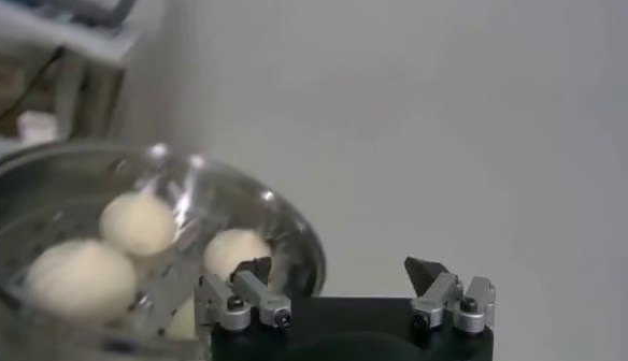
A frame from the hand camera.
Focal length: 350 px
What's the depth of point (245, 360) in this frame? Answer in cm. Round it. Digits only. 13
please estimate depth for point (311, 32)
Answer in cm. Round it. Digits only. 65
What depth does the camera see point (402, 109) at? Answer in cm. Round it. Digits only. 54
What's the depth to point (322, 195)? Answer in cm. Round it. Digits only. 63
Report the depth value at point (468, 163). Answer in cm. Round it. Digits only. 48
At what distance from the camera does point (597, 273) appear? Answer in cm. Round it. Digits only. 37
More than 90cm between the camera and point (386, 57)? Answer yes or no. No.
